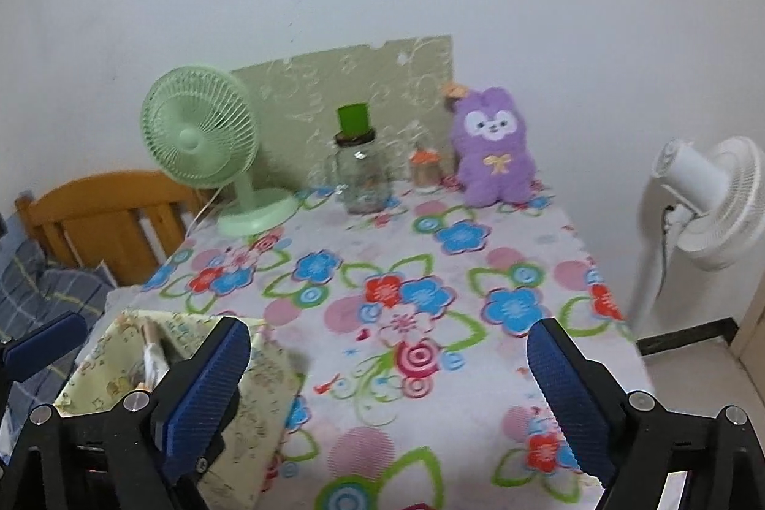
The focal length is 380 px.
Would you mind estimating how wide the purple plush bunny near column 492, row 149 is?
Roughly 13 centimetres
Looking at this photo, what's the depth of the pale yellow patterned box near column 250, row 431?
Roughly 25 centimetres
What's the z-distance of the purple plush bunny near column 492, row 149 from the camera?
Roughly 61 centimetres
